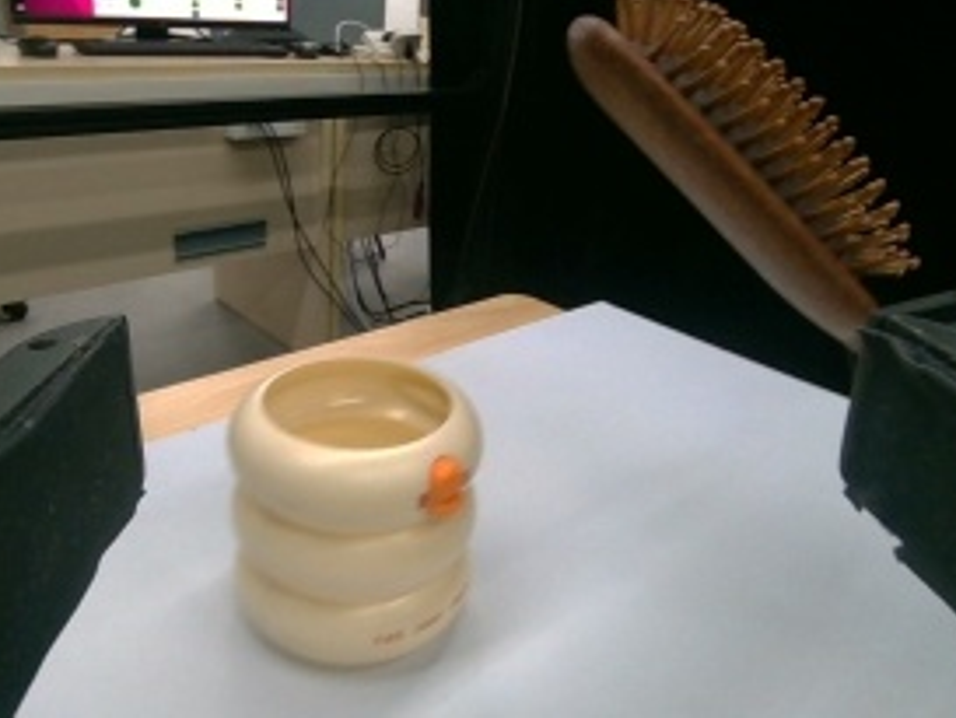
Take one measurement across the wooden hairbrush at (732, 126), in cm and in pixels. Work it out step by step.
True size ≈ 11.0 cm
Edge pixels: (618, 7), (875, 275)
Size in the image = √((875 − 618)² + (275 − 7)²) = 371 px
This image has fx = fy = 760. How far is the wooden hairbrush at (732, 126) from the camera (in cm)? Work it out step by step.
Distance = focal length × true size / size in the image = 760 × 11.0 / 371 = 22.5 cm
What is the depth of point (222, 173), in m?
1.550
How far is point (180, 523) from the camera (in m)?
0.384
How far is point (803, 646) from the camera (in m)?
0.328
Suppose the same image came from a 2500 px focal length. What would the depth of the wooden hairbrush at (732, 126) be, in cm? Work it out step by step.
Distance = focal length × true size / size in the image = 2500 × 11.0 / 371 = 74.1 cm
